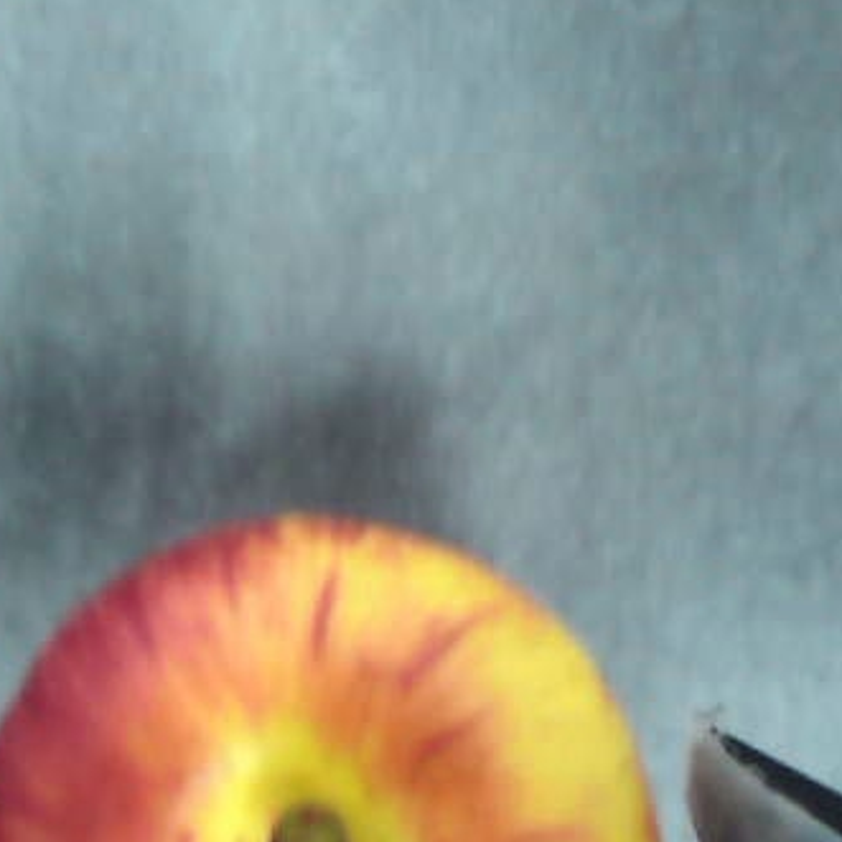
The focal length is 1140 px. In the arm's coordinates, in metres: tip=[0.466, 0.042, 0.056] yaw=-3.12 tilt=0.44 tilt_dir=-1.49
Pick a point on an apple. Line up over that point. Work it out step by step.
Apple: at (309, 833)
Going straight down, the gripper lands at: (309, 757)
Error right in the image ≈ 0.001 m
Error up in the image ≈ -0.005 m
Image right, in the arm's axes = (cos(yaw), sin(yaw)) = (cos(-3.12), sin(-3.12)) = (-1.000, -0.022)
Image up, in the arm's axes = (-sin(yaw), cos(yaw)) = (0.022, -1.000)
Move = error right × image right + error up × image up = 0.001 × (-1.000, -0.022) + (-0.005) × (0.022, -1.000) = (-0.001, 0.005) m
Goal = tip + move = (0.466, 0.042) + (-0.001, 0.005) = (0.465, 0.047) m
Distance to move = √((-0.001)² + 0.005²) = 0.005 m
Lined up before the move (within 0.02 m)? 0.005 < 0.02, so yes
